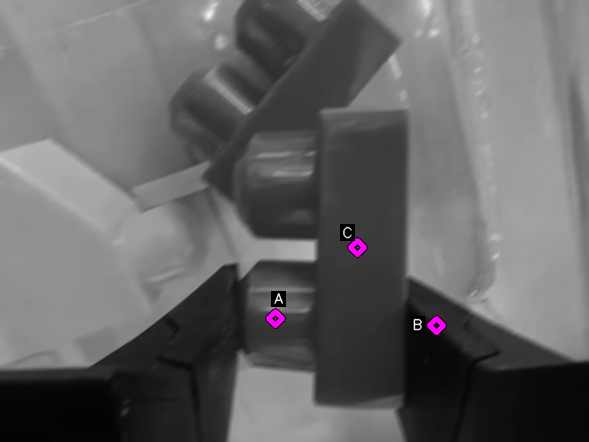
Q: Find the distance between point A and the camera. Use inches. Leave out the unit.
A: 3.5
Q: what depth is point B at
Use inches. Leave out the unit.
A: 2.8
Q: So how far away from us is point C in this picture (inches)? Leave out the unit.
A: 3.3
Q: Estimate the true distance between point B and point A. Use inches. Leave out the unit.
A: 1.3
